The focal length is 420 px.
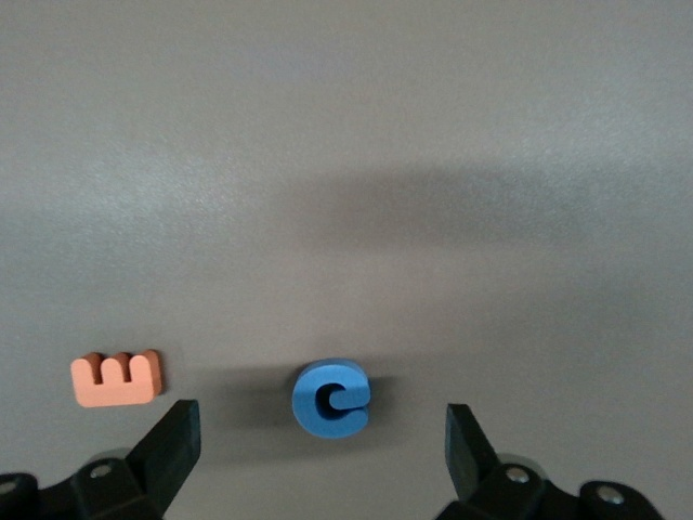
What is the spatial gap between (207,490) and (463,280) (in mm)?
143

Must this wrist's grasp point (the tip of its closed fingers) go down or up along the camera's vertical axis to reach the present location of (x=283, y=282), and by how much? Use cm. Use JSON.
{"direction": "up", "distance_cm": 5.5}

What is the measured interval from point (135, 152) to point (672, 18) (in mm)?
211

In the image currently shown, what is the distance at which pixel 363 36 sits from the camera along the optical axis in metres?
0.157

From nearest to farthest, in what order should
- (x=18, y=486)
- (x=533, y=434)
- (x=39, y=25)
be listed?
(x=18, y=486), (x=39, y=25), (x=533, y=434)

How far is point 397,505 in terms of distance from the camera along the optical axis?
0.185m

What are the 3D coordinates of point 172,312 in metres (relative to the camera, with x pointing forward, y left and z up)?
(0.170, 0.072, -0.019)

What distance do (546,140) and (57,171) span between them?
190 millimetres

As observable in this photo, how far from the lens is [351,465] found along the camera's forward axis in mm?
182

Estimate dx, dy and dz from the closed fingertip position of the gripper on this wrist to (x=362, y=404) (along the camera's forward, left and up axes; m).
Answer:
(0.005, -0.015, 0.006)

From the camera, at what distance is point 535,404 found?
0.180 meters

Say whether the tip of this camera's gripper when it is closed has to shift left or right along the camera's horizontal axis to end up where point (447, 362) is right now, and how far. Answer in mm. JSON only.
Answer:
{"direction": "right", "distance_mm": 51}

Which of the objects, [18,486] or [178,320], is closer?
[18,486]

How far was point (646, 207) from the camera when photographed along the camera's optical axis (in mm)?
169

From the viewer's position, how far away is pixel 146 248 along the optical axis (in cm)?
16.6

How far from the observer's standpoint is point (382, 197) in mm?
166

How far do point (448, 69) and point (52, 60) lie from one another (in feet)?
0.487

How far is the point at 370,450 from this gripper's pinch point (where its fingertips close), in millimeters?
31

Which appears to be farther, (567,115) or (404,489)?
(404,489)

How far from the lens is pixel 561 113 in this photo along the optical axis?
0.163m

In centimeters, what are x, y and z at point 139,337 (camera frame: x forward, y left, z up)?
(17.1, 8.6, -3.0)

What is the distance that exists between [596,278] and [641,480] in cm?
9.6

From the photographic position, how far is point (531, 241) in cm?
17.0

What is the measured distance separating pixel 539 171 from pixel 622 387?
10.1 centimetres

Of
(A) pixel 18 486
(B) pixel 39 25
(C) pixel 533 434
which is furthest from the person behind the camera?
(C) pixel 533 434

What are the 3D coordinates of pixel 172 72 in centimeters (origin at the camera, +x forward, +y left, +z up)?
(15.6, 6.7, 7.2)

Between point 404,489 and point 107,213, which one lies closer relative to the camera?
point 107,213
